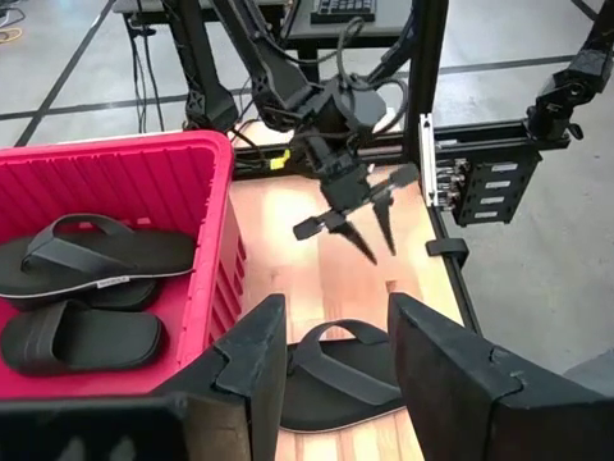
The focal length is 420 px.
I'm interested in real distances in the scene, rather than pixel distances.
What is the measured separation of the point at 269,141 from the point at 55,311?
0.493m

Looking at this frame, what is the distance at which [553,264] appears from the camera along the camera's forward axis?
160.7cm

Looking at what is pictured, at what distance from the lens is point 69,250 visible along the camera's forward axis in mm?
535

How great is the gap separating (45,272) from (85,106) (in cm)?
256.2

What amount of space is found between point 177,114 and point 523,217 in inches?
78.93

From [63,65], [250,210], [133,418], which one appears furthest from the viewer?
[63,65]

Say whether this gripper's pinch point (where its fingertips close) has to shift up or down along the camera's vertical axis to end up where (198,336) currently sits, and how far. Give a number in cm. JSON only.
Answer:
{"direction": "down", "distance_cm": 7.2}

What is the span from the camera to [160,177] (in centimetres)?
58.3

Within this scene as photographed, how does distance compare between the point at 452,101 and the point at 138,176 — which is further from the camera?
the point at 452,101

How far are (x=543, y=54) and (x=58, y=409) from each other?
130.21 inches

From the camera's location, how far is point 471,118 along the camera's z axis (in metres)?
2.331

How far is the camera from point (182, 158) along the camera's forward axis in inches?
21.90

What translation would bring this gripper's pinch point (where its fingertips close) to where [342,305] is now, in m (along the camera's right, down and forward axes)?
(0.042, 0.087, 0.484)

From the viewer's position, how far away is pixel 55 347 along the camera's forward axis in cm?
51.9

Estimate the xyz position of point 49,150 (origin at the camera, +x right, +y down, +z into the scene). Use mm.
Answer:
(-350, -108, 551)

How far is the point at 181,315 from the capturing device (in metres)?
0.591

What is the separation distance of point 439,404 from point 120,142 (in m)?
0.568

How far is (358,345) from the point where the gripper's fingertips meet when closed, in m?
0.442

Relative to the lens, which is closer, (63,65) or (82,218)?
(82,218)

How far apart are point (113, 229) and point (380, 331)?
419 millimetres

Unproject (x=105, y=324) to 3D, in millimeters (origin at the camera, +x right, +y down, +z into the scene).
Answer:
(-277, 129, 560)

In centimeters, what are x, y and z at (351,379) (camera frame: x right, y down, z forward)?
(5.0, 17.1, 47.3)

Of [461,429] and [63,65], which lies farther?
[63,65]

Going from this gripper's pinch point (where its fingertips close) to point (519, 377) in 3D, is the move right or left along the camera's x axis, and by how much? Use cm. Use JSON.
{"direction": "right", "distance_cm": 2.4}

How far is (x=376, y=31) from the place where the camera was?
99.7cm

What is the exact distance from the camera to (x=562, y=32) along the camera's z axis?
9.418ft

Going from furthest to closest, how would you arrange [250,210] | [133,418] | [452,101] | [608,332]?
1. [452,101]
2. [608,332]
3. [250,210]
4. [133,418]
